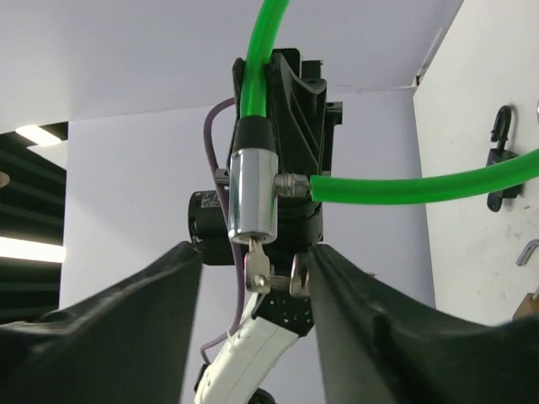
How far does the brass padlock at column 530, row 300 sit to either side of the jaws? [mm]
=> Right 308 mm.
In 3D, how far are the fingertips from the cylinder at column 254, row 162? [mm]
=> 38 mm.
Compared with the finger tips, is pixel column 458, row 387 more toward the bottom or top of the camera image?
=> Bottom.
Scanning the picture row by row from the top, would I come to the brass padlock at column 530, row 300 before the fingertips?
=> No.
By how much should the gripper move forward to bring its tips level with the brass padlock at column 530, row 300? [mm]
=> 94 mm.
